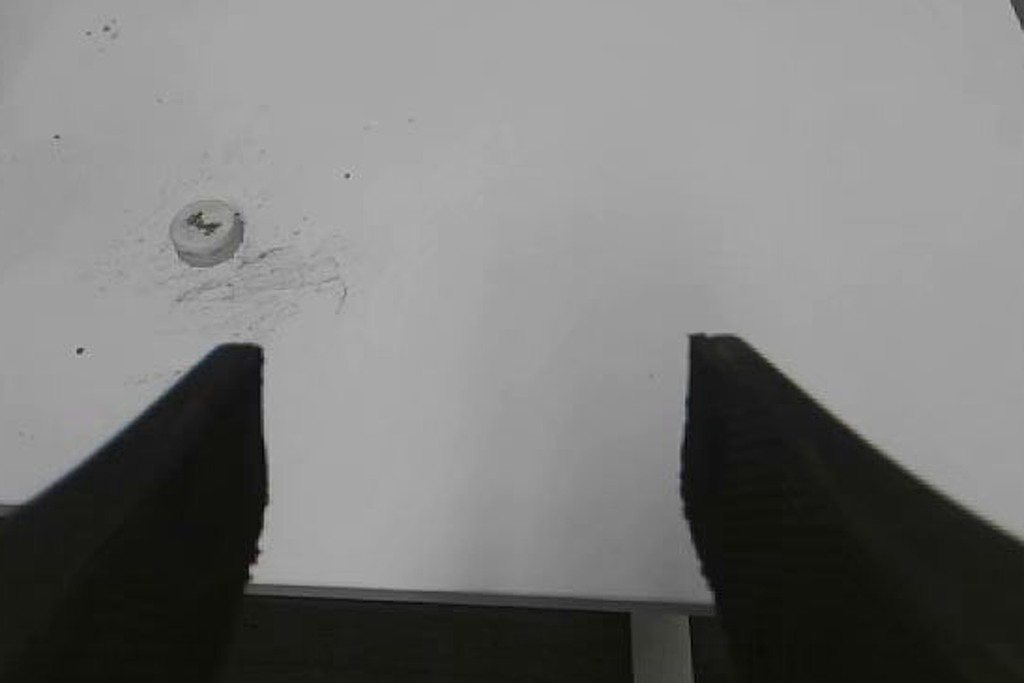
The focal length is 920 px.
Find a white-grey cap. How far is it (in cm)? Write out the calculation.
Pixel: (206, 231)
Opposite edges: (171, 233), (242, 233)
Size in pixels = 242 - 171 = 71 px
Actual size: about 3.0 cm
Depth = focal length * actual size / size in pixels = 920 * 3.0 / 71 = 38.9 cm
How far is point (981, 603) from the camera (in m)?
0.07
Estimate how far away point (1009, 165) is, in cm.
43.2
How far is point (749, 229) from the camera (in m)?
0.41
